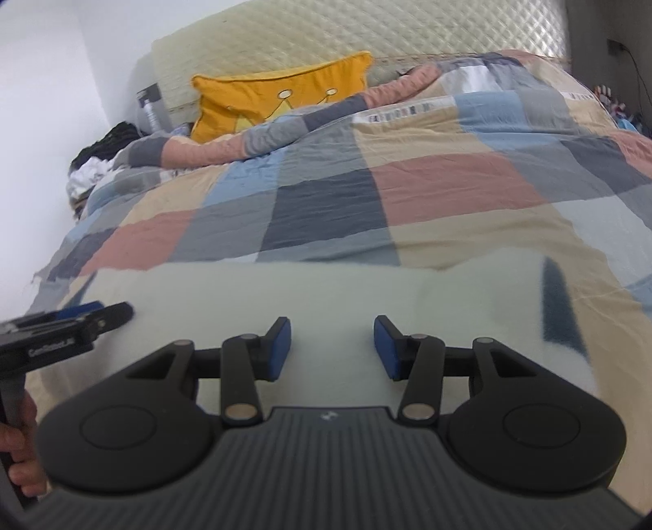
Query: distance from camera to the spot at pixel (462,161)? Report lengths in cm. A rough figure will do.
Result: About 47cm.
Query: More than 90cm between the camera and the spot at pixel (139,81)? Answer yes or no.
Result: Yes.
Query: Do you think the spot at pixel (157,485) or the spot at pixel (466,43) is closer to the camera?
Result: The spot at pixel (157,485).
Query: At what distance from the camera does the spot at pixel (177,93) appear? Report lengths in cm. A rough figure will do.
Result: About 105cm.
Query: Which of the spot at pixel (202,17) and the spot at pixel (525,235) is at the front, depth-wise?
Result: The spot at pixel (525,235).
